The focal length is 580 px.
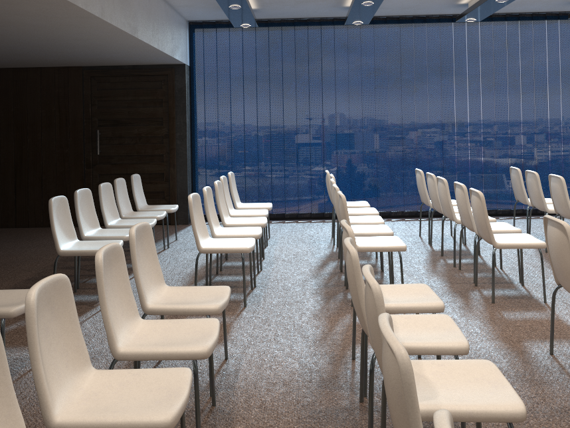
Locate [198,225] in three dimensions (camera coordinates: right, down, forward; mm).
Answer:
(-755, 95, 5199)

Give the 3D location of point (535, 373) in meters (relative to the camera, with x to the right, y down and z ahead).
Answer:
(1.45, 0.91, 3.55)

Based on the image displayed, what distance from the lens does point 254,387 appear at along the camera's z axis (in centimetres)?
347

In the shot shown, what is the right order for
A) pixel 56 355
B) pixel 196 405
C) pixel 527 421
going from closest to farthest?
pixel 56 355
pixel 196 405
pixel 527 421

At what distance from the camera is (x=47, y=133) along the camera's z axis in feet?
29.1

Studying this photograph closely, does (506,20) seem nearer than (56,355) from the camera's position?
No

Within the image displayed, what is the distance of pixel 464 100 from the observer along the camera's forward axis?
8.86m

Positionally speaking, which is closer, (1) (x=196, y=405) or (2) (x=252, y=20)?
(1) (x=196, y=405)

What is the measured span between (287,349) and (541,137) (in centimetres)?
661

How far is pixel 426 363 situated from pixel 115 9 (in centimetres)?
443

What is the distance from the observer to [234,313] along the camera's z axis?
188 inches

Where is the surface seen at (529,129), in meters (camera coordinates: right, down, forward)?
(3.78, -1.29, 8.88)

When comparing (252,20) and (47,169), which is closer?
(252,20)

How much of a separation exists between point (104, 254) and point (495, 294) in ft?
11.5

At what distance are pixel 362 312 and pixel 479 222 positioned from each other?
2.59 meters

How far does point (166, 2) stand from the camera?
291 inches

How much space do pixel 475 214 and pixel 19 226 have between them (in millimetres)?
7022

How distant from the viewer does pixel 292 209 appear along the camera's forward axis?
9179mm

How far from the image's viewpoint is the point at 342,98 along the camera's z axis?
8.89 m

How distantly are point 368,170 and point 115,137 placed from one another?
3933mm

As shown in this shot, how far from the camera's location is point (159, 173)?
898cm

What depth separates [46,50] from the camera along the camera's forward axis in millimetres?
6976

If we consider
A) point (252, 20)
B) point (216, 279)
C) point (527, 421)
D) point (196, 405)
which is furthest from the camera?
point (252, 20)
